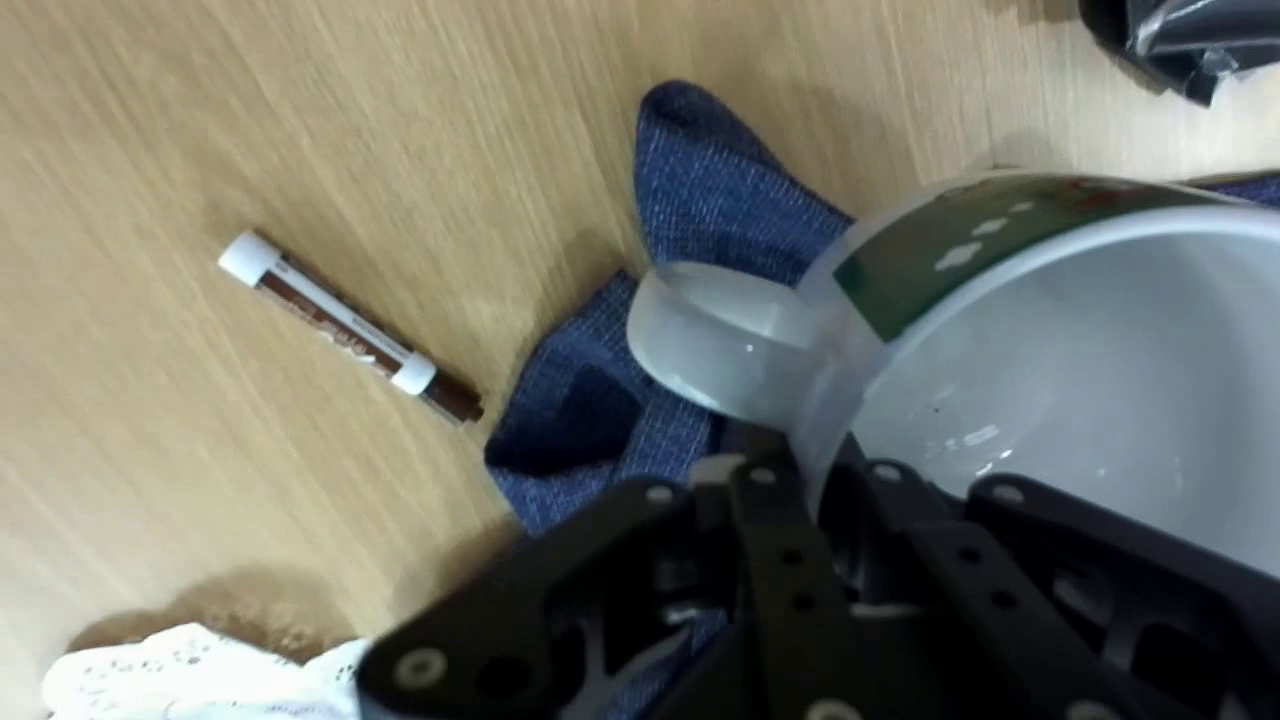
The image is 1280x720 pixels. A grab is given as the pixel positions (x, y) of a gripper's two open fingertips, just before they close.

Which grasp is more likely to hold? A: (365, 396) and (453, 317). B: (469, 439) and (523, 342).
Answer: A

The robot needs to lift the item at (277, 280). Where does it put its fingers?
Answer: [[342, 358], [395, 300]]

